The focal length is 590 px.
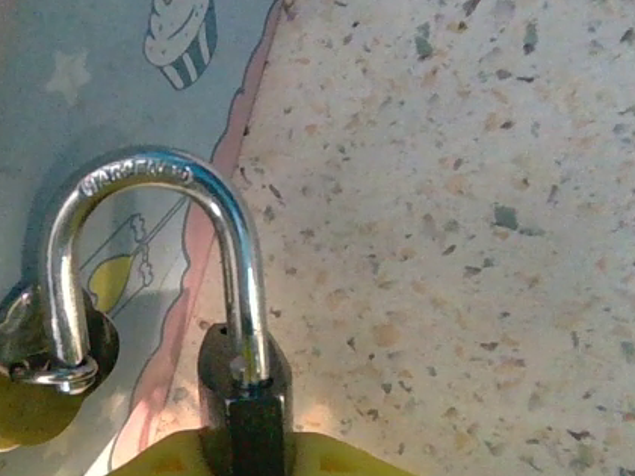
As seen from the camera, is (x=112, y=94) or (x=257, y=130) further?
(x=257, y=130)

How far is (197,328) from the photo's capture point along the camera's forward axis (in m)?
0.113

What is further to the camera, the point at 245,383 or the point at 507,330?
the point at 507,330

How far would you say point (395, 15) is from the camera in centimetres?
10.3

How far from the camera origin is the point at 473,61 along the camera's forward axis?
0.326 feet

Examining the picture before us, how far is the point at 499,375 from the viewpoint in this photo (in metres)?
0.097

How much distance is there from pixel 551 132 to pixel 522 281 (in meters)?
0.024

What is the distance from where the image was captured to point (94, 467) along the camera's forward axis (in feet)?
0.310

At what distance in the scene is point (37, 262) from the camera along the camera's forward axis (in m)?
0.066

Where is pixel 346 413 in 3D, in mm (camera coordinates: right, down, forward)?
(5, 31, 104)

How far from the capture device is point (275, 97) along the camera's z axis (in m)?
0.109

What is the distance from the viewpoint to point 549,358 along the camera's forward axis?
0.095 metres

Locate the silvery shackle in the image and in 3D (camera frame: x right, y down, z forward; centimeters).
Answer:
(156, 171), at (-1.9, -0.8, 6.9)

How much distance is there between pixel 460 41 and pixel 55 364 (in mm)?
79

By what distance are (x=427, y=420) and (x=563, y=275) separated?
0.104 ft

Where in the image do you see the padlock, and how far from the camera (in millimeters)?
(242, 402), 72 millimeters

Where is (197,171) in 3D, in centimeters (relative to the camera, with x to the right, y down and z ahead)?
(-1.5, -0.8, 7.2)

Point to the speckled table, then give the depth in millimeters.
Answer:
[525, 186], 97 millimeters
